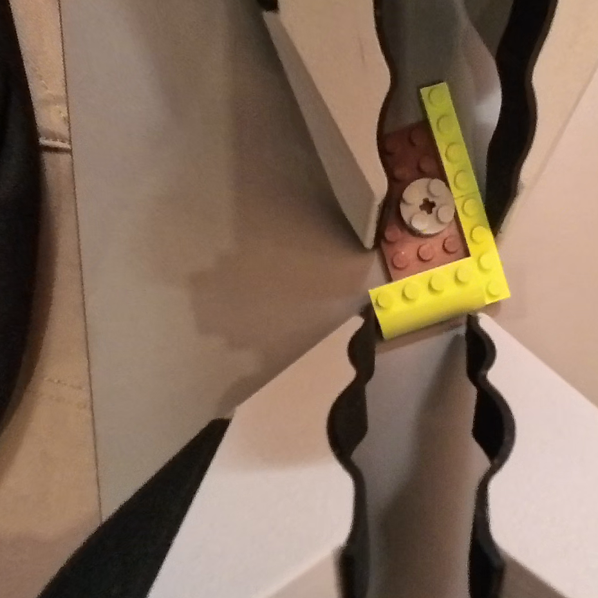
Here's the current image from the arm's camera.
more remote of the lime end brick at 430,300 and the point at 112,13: point at 112,13
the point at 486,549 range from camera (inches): 2.5
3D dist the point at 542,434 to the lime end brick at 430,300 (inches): 2.8
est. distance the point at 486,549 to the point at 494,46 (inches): 5.1
